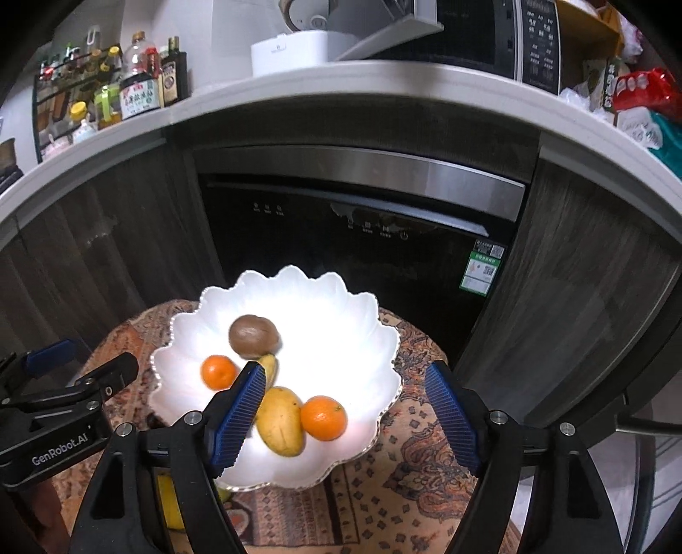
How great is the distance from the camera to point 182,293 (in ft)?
1.913

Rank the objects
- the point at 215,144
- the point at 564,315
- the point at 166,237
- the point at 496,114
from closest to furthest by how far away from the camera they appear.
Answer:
the point at 496,114 → the point at 564,315 → the point at 215,144 → the point at 166,237

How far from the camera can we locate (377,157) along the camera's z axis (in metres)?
0.303

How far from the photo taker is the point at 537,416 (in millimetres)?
463

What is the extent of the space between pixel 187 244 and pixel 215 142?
0.888 feet

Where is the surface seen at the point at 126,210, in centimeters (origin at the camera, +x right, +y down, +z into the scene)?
(-43.2, -16.6, 37.1)

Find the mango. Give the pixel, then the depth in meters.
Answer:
(279, 421), 0.231 meters

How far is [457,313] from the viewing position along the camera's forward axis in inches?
15.71

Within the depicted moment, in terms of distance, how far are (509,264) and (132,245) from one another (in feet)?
2.219

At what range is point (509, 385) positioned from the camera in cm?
44.5

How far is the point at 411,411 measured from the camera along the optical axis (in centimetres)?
27.6

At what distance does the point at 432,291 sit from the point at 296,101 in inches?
13.78

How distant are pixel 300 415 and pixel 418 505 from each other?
0.512ft

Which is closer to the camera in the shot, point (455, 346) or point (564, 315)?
point (564, 315)

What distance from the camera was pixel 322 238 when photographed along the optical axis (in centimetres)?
43.2

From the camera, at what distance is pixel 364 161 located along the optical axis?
31.4 cm

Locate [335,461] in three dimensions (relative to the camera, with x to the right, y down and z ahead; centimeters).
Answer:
(-0.7, 14.1, 18.9)

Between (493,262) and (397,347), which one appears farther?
(493,262)
